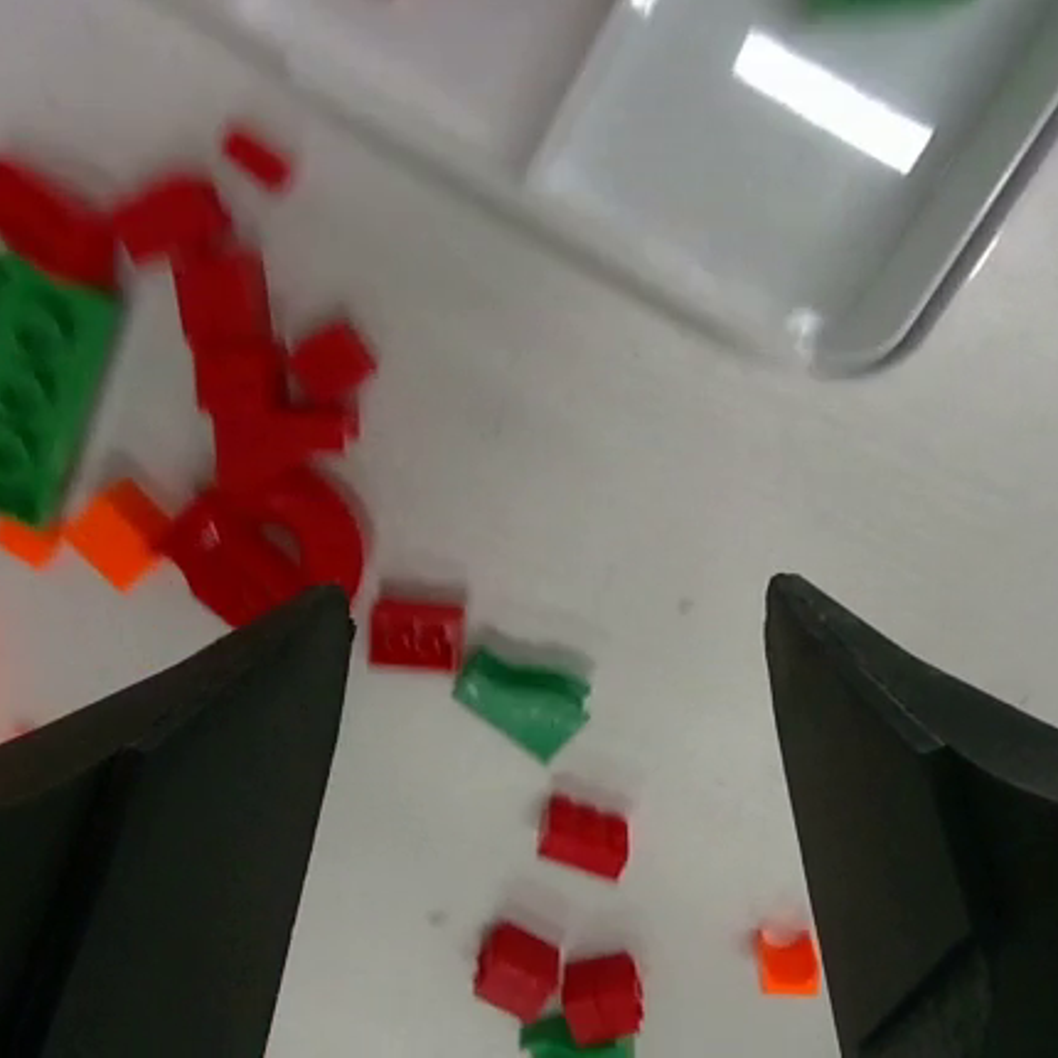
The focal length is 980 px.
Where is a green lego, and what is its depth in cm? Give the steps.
Location: (532, 702)
Edges: (470, 655), (576, 731)
Span in the image = √((576 - 470)² + (731 - 655)²) = 130 px
Real span ≈ 3.4 cm
Distance from the camera = focal length · real span / span in the image = 980 · 3.4 / 130 = 25.6 cm
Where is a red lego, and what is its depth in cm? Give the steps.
Location: (517, 965)
Edges: (480, 953), (552, 991)
Span in the image = √((552 - 480)² + (991 - 953)²) = 81 px
Real span ≈ 2.3 cm
Distance from the camera = focal length · real span / span in the image = 980 · 2.3 / 81 = 27.8 cm
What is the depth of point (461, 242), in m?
0.233
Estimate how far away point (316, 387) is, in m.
0.234
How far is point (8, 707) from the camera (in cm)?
27.1
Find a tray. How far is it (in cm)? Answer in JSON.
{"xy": [795, 178], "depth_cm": 22.4}
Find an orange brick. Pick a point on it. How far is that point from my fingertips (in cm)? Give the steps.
Where the fingertips would meet: pixel (556, 600), depth ≈ 14.9 cm
Orange brick: pixel (119, 530), depth ≈ 24.1 cm
Forward = object depth - fingertip depth = 24.1 - 14.9 = 9.2 cm
Right of the fingertips ≈ -11.2 cm
Down from the fingertips ≈ -0.5 cm
Distance = √(forward² + right² + down²) = √(9.2² + (-11.2)² + (-0.5)²) = 14.5 cm
